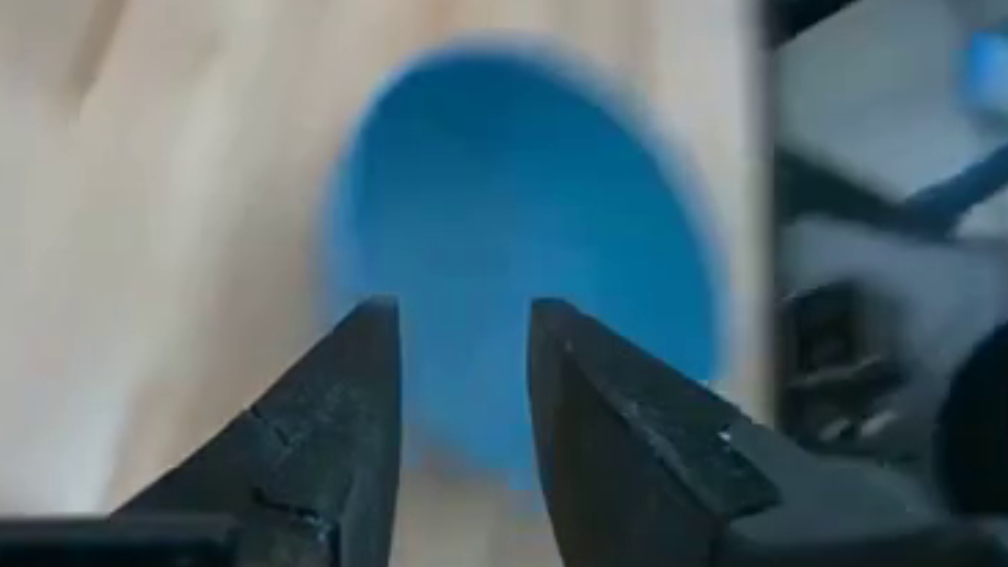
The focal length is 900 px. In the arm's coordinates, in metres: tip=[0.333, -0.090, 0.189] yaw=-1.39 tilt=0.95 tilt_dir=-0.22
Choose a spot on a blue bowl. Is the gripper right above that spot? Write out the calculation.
Blue bowl: at (508, 199)
Where the gripper would land: (103, 522)
Offset right in the image ~ 0.136 m
Offset up in the image ~ 0.129 m
Image right, in the arm's axes = (cos(yaw), sin(yaw)) = (cos(-1.39), sin(-1.39)) = (0.180, -0.984)
Image up, in the arm's axes = (-sin(yaw), cos(yaw)) = (0.984, 0.180)
Move = offset right * image right + offset up * image up = 0.136 * (0.180, -0.984) + 0.129 * (0.984, 0.180) = (0.151, -0.111) m
Target = tip + move = (0.333, -0.090) + (0.151, -0.111) = (0.484, -0.201) m
Distance to move = sqrt(0.151**2 + (-0.111)**2) = 0.187 m
Lined up (within 0.02 m)? 0.187 >= 0.02, so no
